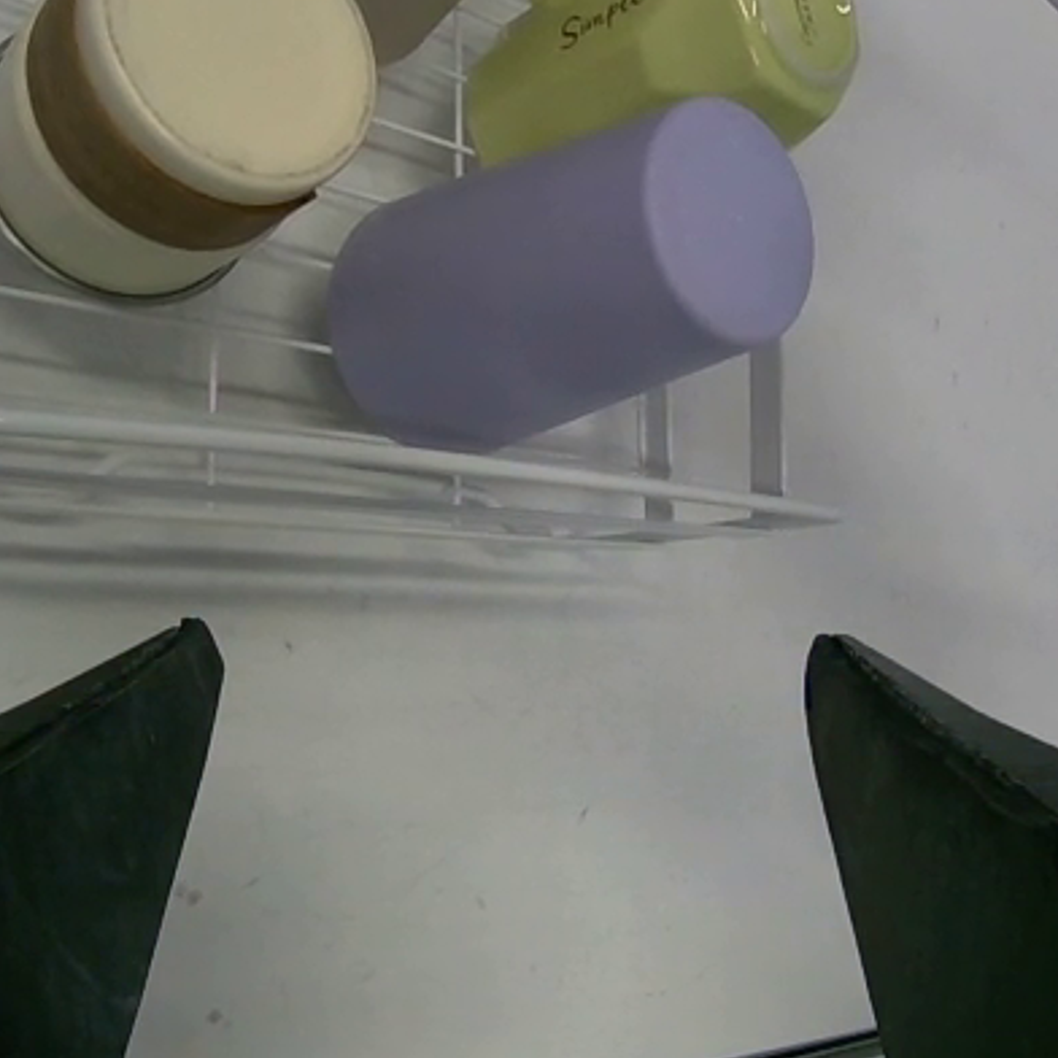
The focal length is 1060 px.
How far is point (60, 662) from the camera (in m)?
0.311
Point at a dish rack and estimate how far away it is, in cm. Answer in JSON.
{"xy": [341, 449], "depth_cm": 21.8}
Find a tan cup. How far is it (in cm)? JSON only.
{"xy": [206, 60], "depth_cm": 21.5}
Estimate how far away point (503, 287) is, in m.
0.269
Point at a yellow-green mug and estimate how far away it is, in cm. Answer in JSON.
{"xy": [676, 33], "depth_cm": 29.5}
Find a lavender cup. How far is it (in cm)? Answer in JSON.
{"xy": [581, 276], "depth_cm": 25.1}
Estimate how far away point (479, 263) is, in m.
0.274
